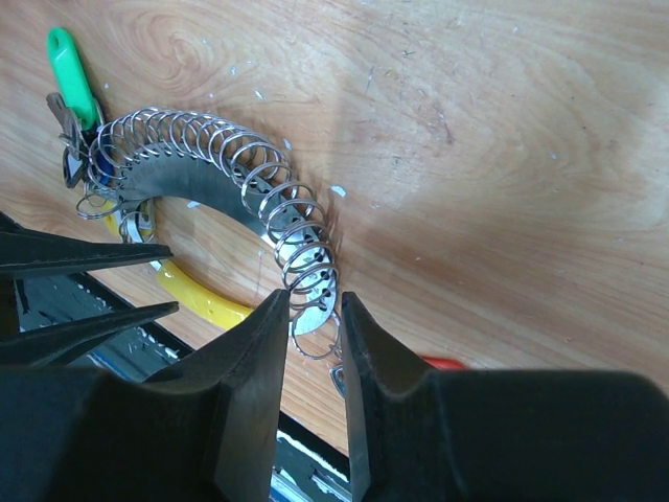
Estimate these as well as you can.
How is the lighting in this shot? Fairly bright, with soft shadows
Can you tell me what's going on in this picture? Dark gripper fingers are positioned over a wooden surface, near a curved metal piece with a wire coil, some keys and a yellow object.
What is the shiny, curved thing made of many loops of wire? It looks like a metal spiral coil, similar to a spring.
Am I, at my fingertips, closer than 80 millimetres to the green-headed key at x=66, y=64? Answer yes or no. no
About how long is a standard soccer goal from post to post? About 7.3 metres (24 feet)
